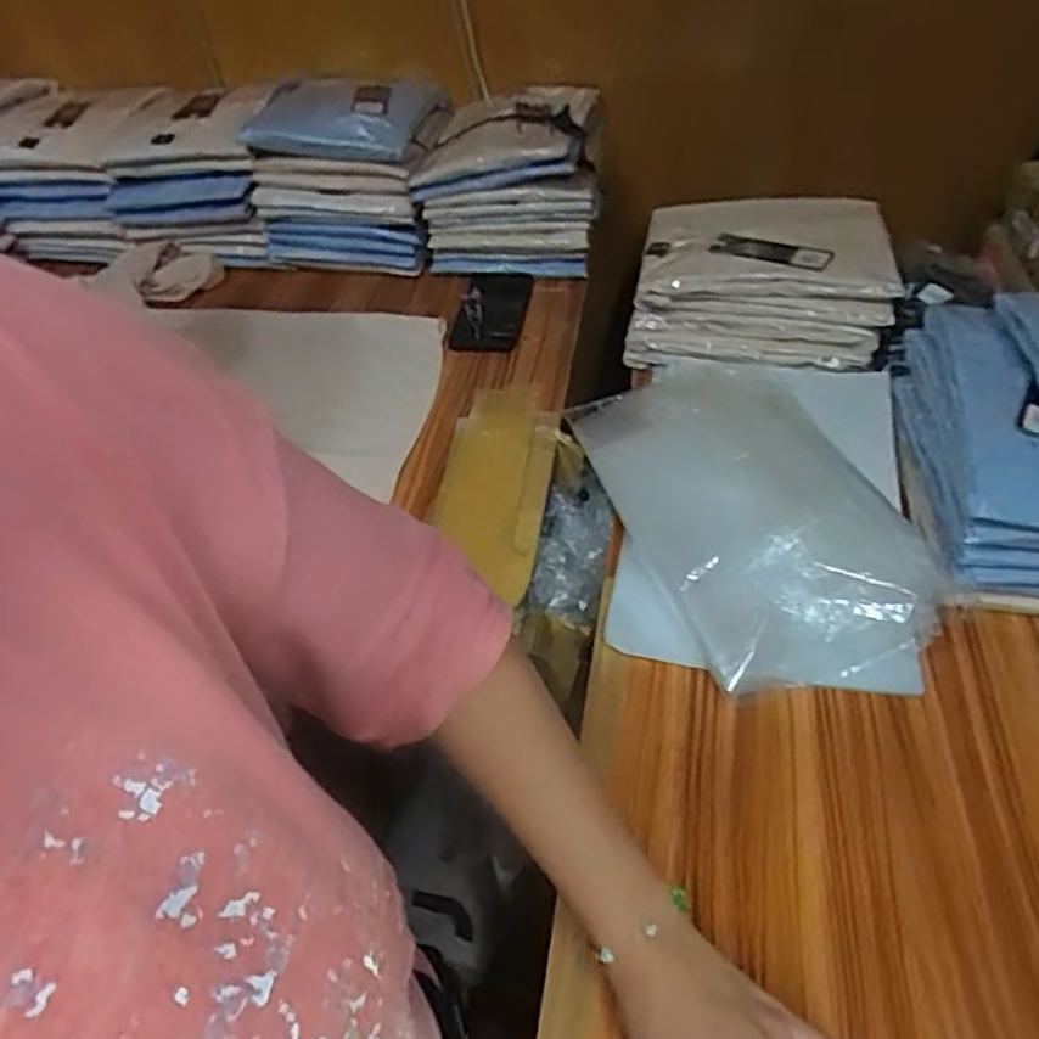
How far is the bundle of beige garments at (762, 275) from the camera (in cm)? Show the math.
Opposite edges: (636, 284), (903, 287)
Real size ≈ 29.5 cm
Apparent size = √((903 - 636)² + (287 - 284)²) = 267 px
Focal length ≈ 780 px
Distance = focal length · real size / apparent size = 780 · 29.5 / 267 = 86.2 cm
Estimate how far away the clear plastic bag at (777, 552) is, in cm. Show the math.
Opposite edges: (694, 368), (890, 693)
Real size ≈ 31.6 cm
Apparent size = √((890 - 694)² + (693 - 368)²) = 380 px
Distance = focal length · real size / apparent size = 780 · 31.6 / 380 = 64.9 cm
